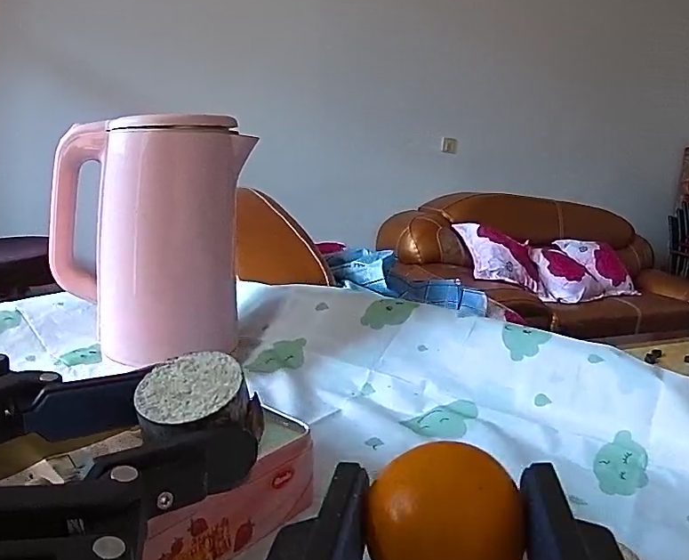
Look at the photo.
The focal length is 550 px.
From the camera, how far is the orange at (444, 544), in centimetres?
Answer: Approximately 9.3 cm.
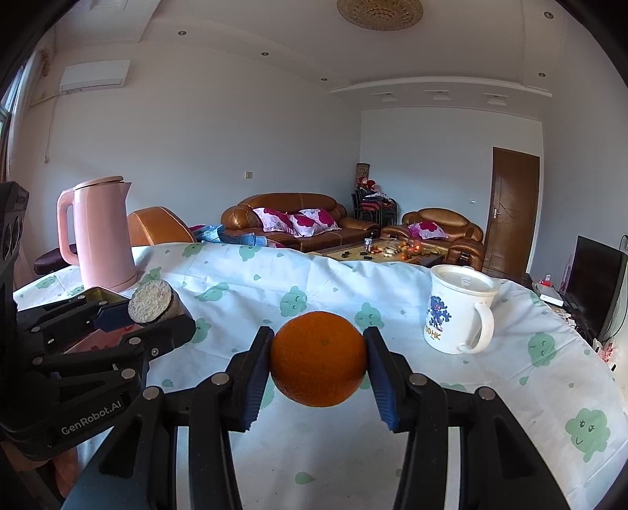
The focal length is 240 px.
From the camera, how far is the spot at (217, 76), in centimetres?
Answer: Approximately 200.9 cm.
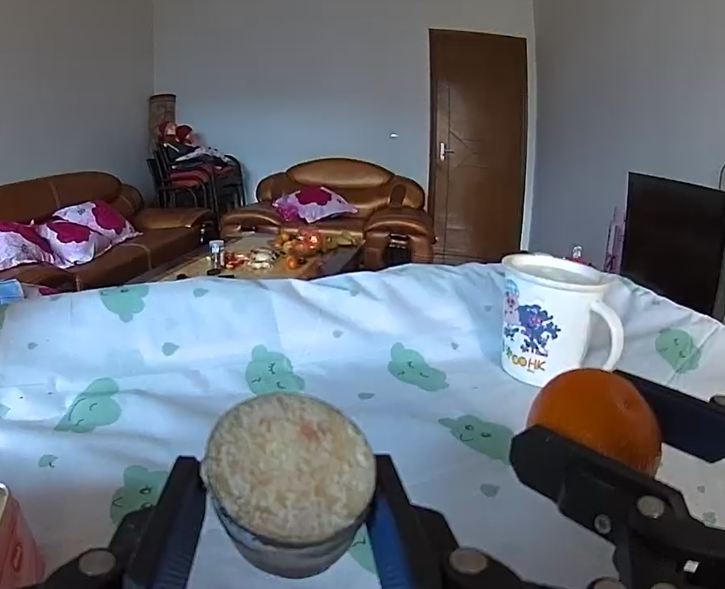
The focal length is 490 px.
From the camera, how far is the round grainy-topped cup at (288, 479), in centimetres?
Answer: Approximately 9.2 cm.
